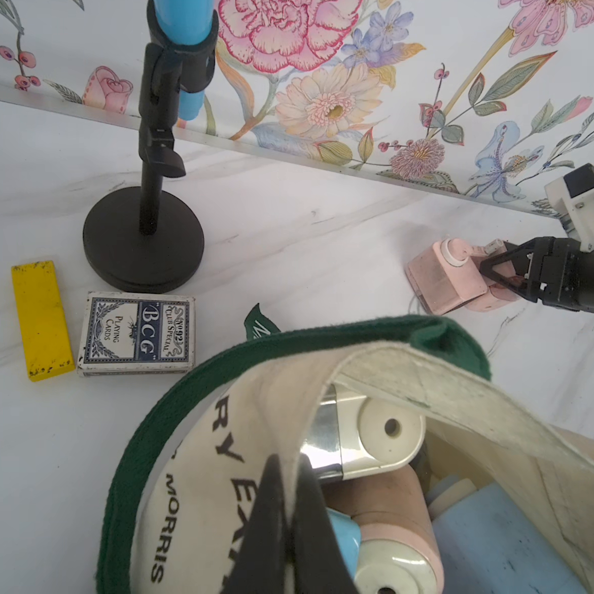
Q1. Camera-frame coordinates of the yellow bar (x right, y down, z forward), in cm?
A1. (-18.6, 5.8, 26.4)

